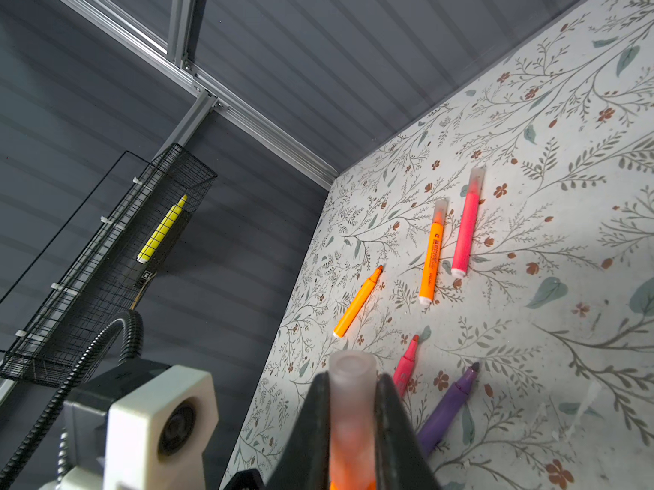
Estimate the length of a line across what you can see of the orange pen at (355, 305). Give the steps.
Actual span ≈ 12.0 cm
Edge pixels: (336, 336), (381, 265)
Span in pixels = √((381 - 336)² + (336 - 265)²) = 84 px
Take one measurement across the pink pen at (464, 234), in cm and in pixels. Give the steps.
Actual span ≈ 13.5 cm
Edge pixels: (457, 277), (477, 167)
Span in pixels = √((477 - 457)² + (277 - 167)²) = 112 px
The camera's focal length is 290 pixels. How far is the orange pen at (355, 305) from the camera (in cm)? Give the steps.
Depth = focal length × actual span / span in pixels = 290 × 12.0 / 84 = 41.4 cm
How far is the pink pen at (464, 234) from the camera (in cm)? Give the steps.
Depth = focal length × actual span / span in pixels = 290 × 13.5 / 112 = 35.0 cm
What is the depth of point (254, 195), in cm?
73.9
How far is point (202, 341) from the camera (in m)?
0.603
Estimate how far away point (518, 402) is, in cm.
21.6
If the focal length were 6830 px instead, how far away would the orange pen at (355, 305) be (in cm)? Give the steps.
Depth = focal length × actual span / span in pixels = 6830 × 12.0 / 84 = 975.7 cm
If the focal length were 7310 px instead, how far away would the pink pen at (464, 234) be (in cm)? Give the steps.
Depth = focal length × actual span / span in pixels = 7310 × 13.5 / 112 = 881.1 cm
